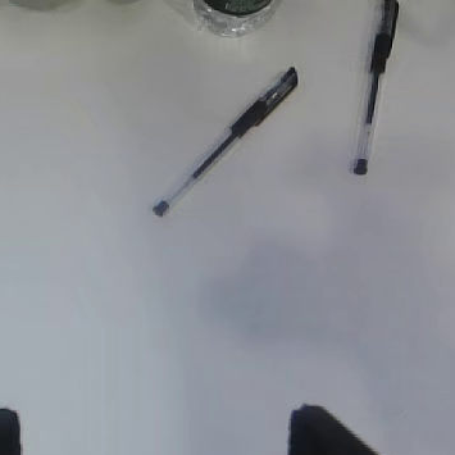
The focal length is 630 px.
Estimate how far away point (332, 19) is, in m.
0.480
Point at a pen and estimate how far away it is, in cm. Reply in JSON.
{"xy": [268, 101], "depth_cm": 45.2}
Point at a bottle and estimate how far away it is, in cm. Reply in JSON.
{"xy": [223, 22], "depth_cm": 45.6}
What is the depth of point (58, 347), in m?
0.404
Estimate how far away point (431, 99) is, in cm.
46.6
